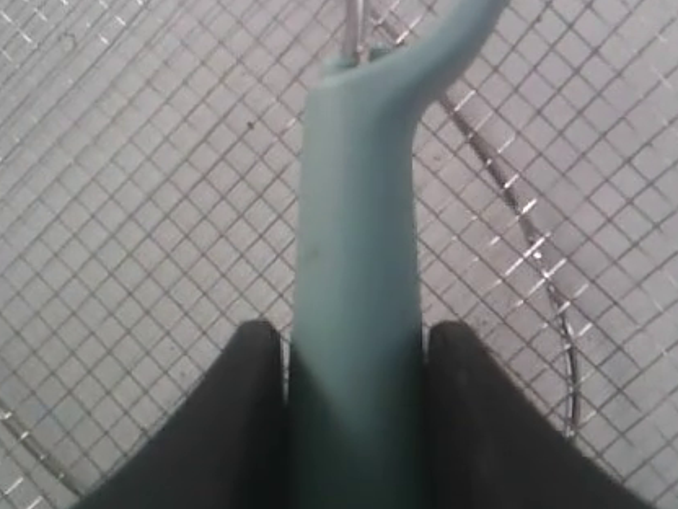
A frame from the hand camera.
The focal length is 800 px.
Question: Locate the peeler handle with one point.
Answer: column 356, row 322

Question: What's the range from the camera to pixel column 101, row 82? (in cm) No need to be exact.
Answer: Pixel column 101, row 82 appears at a camera distance of 19 cm.

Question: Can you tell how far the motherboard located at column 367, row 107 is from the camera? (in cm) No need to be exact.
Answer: I'd need a view that shows the motherboard, and this one doesn't.

